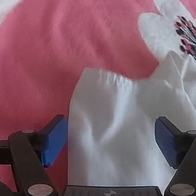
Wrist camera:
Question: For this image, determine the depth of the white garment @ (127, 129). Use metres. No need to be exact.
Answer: 0.18

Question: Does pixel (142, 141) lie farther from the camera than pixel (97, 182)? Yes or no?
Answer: yes

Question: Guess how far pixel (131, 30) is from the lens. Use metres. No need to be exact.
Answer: 0.27

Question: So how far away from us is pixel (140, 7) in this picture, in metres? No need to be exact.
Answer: 0.31

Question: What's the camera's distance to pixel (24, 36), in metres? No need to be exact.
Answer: 0.20

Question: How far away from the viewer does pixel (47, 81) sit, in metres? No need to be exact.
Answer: 0.19

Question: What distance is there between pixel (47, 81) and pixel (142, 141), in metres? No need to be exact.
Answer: 0.09

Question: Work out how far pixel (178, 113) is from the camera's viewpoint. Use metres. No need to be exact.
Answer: 0.20

